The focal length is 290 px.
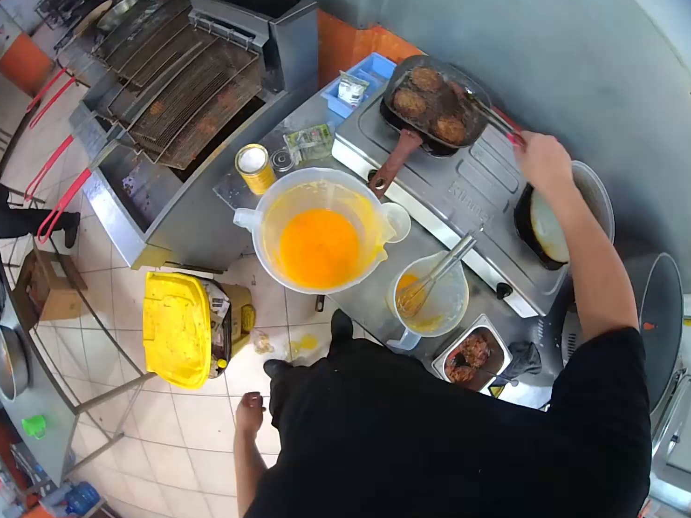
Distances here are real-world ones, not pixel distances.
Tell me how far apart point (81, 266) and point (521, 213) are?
2566 millimetres

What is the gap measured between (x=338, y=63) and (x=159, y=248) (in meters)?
0.908

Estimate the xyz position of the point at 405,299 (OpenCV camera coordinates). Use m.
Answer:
(0.141, 0.095, 0.667)

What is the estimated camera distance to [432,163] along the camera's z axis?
0.619m

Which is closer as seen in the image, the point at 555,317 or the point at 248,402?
the point at 248,402

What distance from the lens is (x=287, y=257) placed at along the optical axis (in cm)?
61.5

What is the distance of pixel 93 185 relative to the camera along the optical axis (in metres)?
0.636

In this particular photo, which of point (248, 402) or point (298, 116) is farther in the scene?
point (298, 116)

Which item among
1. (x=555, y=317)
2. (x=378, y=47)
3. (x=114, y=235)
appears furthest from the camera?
(x=378, y=47)

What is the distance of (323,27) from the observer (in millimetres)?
792

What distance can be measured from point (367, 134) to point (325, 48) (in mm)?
602

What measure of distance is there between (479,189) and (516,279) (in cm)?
23.7

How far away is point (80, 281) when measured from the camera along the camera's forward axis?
4.789ft

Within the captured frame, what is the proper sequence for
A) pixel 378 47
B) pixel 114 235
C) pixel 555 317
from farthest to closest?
pixel 378 47 → pixel 555 317 → pixel 114 235

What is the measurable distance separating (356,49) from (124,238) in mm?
970

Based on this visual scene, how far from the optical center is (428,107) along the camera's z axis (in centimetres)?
58.3

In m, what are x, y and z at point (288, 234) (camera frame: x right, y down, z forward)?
(-0.125, -0.055, 0.623)

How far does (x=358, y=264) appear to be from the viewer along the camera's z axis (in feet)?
2.013

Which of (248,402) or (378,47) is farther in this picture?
(378,47)

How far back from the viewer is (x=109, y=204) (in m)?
0.627

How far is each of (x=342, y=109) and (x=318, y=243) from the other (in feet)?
1.215

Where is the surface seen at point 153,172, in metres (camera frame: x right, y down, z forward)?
(-0.598, -0.275, 0.718)

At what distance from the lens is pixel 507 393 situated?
2.261 ft
